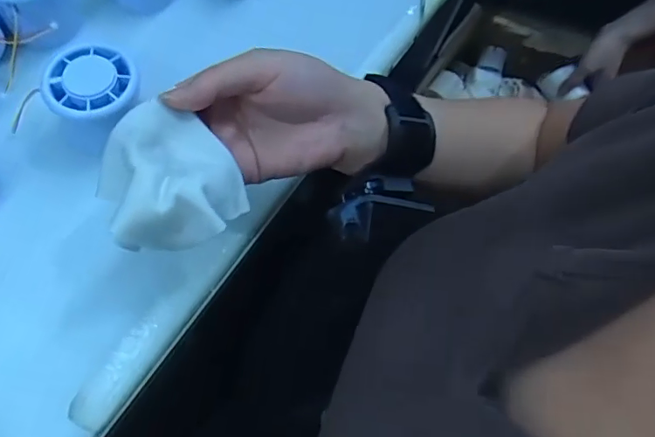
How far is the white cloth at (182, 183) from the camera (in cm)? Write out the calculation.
Edges: (97, 190), (246, 190)
True span ~ 6.9 cm
Span in the image = 246 - 97 = 149 px
Focal length ~ 510 px
Distance = focal length * true span / span in the image = 510 * 6.9 / 149 = 23.6 cm
